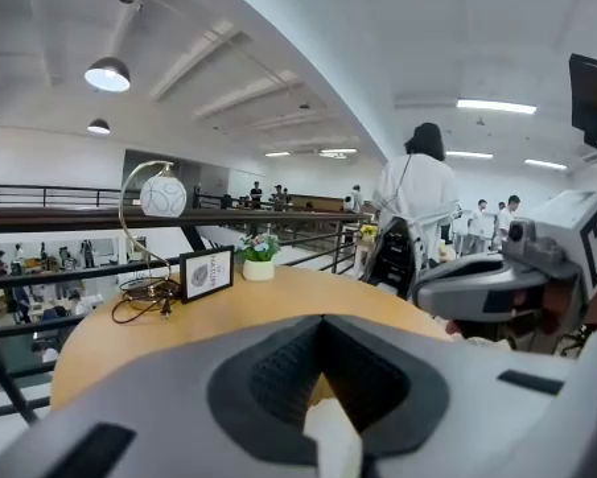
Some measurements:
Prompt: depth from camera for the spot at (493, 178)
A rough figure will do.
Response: 398 cm.

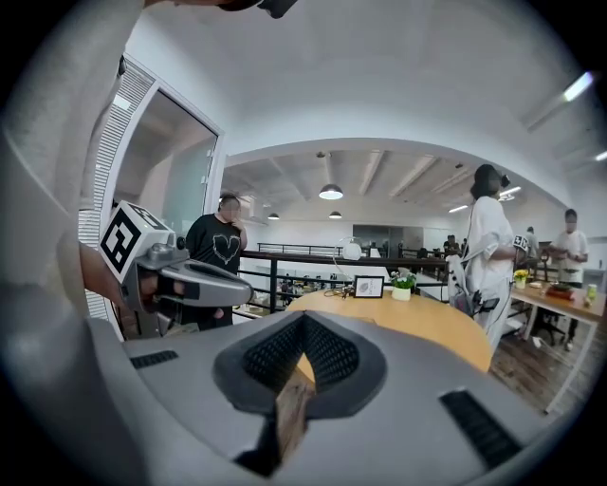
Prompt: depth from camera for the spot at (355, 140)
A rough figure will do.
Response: 122 cm.

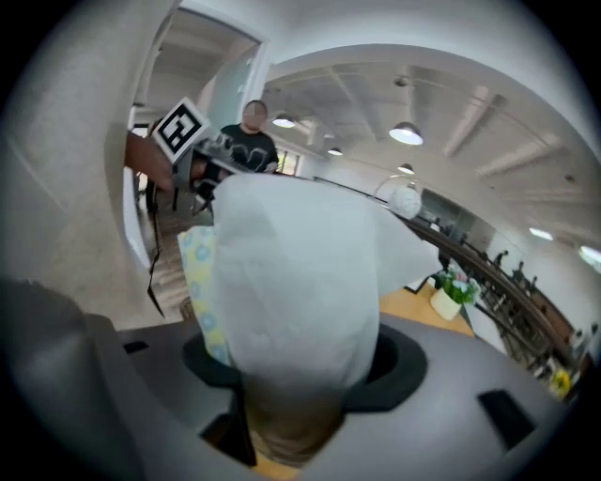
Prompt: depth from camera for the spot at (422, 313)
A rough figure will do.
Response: 38 cm.

